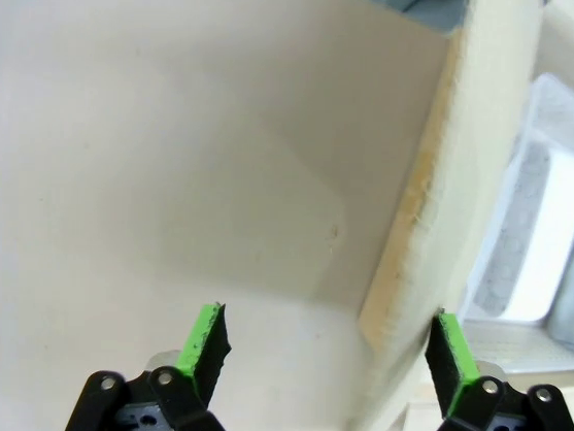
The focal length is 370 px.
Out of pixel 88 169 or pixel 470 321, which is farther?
pixel 470 321

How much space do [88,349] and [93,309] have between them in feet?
0.133

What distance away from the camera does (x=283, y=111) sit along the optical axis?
0.805 feet

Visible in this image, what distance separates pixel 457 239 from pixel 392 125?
0.480 feet

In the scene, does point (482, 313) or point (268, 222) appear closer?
point (268, 222)

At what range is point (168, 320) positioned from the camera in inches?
10.74

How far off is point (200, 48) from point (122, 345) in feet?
0.766

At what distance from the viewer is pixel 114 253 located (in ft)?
0.831

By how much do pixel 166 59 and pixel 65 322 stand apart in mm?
218

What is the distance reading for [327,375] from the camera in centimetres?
30.9

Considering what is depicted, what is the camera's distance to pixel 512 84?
12.7 centimetres

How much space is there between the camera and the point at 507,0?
4.36 inches

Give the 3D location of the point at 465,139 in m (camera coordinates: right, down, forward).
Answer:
(0.060, -0.026, 0.116)

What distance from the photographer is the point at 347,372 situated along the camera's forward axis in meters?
0.311

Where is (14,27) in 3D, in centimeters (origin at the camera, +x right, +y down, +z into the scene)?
(-19.9, -13.8, 19.5)

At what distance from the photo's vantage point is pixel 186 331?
27.8 cm

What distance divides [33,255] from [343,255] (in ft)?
0.798

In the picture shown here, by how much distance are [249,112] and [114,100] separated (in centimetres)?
9.3

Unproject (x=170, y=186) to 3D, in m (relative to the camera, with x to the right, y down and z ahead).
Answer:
(-0.080, -0.020, 0.247)

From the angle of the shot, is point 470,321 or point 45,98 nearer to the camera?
point 45,98

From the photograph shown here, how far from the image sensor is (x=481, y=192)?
13.5 cm
